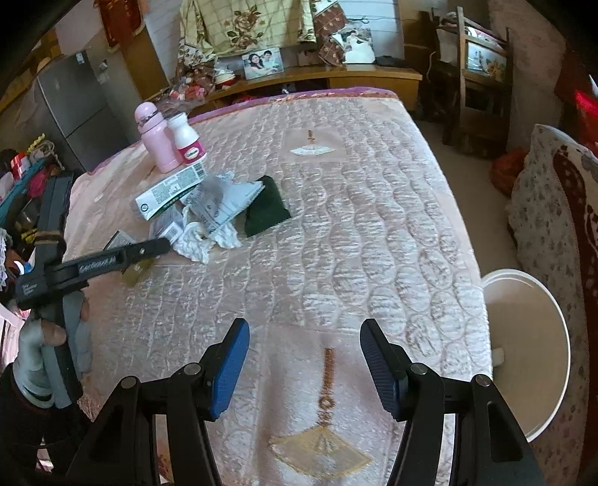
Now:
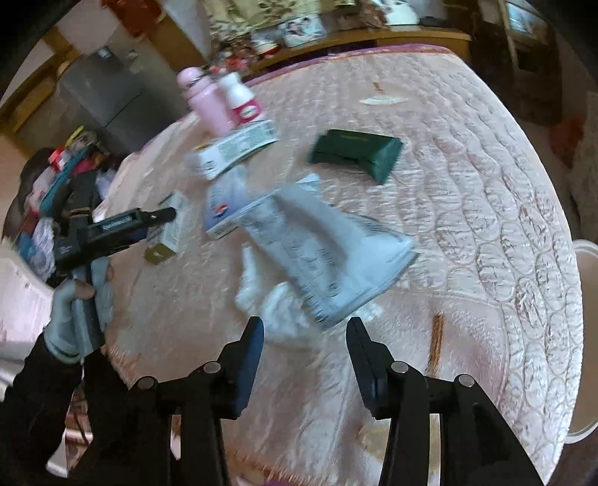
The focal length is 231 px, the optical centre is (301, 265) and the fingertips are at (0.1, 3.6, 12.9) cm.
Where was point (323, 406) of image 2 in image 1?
[239, 420]
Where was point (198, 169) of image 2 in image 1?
[136, 211]
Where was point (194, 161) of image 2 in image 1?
[134, 203]
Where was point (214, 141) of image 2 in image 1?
[155, 180]
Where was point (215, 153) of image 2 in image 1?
[150, 196]
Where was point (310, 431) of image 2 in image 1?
[231, 440]
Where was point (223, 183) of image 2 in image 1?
[160, 222]
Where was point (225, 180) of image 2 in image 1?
[161, 219]
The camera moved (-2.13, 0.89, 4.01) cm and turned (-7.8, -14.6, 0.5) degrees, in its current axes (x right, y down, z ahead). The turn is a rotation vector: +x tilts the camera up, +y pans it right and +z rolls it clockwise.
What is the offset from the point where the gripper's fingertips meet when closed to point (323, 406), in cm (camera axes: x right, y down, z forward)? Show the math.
Same point in image 1: (239, 420)
Lens distortion: too large to triangulate
Depth by eye ≈ 12.9 cm
Right of the camera ≈ 1.4 cm
Down from the camera ≈ 9.1 cm
From the fingertips = (right, down, depth) - fingertips = (1.4, 9.1, 12.9) - (0.1, 3.6, 12.9) = (1.3, 5.5, 0.0) cm
Between the fingers? no
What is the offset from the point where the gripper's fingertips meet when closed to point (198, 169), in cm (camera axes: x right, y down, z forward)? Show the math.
Same point in image 1: (136, 211)
Lens distortion: too large to triangulate
Depth by eye ≈ 23.6 cm
Right of the camera ≈ -12.1 cm
Down from the camera ≈ -11.3 cm
From the fingertips = (right, down, depth) - fingertips = (-12.1, -11.3, 23.6) - (0.1, 3.6, 12.9) = (-12.2, -14.9, 10.7) cm
Between the fingers? no
